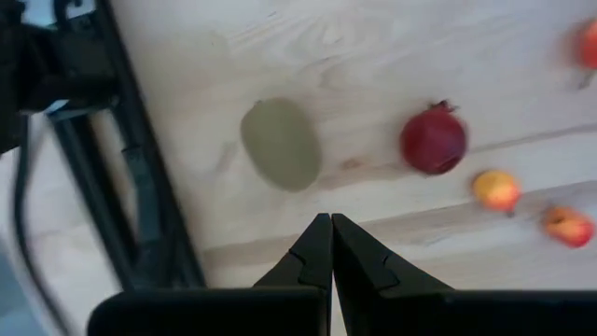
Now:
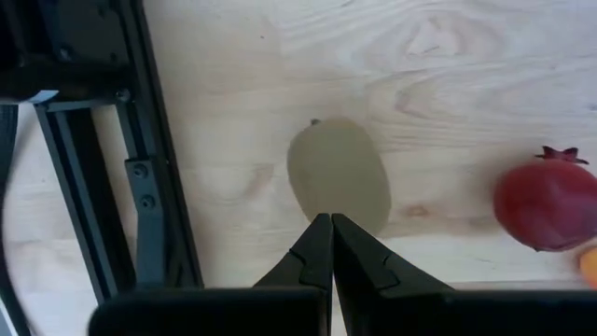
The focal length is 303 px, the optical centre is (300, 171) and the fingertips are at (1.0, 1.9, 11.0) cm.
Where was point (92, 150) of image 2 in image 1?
[94, 148]
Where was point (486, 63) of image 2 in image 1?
[379, 46]
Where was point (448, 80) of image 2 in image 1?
[355, 61]
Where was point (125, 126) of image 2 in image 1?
[118, 125]
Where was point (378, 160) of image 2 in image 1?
[311, 126]
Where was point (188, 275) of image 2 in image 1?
[182, 243]
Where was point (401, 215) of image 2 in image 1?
[339, 169]
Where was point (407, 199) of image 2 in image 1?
[340, 155]
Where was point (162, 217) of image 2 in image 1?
[155, 191]
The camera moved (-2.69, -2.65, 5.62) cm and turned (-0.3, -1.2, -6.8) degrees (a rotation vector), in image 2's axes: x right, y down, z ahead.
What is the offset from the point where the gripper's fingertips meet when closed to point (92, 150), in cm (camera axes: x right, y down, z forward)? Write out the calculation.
Same point in image 1: (94, 148)
Lens distortion: small
Without the rotation = (94, 148) rotated by (0.3, 1.2, 6.8) degrees = (107, 123)
Parallax in y = 123 - 150 = -27 px
Pixels from centre = 123 - 171 = -48 px
Depth = (focal length * move down - pixels from centre * move ahead) / parallax = (303 * (-2.65) - (-48) * 5.62) / (-27) = (-802.95 - (-269.76)) / (-27) = -533.19 / (-27) = 19.7 cm
Right of the camera ≈ -13.7 cm
Down from the camera ≈ -1.3 cm
From the fingertips = (right, down, depth) - fingertips = (-13.7, -1.3, 19.7) - (1.0, 1.9, 11.0) = (-14.7, -3.2, 8.7) cm
Is that point where the fingertips would close? no
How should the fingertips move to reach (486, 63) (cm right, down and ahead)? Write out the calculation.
Same point in image 1: (379, 46)
Lens distortion: small
Without the rotation = (379, 46) rotated by (0.3, 1.2, 6.8) degrees = (400, 54)
Parallax in x = 400 - 486 = -86 px
Pixels from centre = 400 - 300 = 100 px
Depth = (focal length * move right - pixels from centre * move ahead) / parallax = (303 * (-2.69) - 100 * 5.62) / (-86) = (-815.07 - 562) / (-86) = -1377.07 / (-86) = 16.0 cm
Right of the camera = (x - centre x) * depth / focal length = (486 - 300) * 16.0 / 303 = 9.8 cm
Down from the camera = (y - centre y) * depth / focal length = (63 - 171) * 16.0 / 303 = -5.7 cm
From the fingertips = (right, down, depth) - fingertips = (9.8, -5.7, 16.0) - (1.0, 1.9, 11.0) = (8.8, -7.6, 5.0) cm
Is that point where the fingertips would close? no
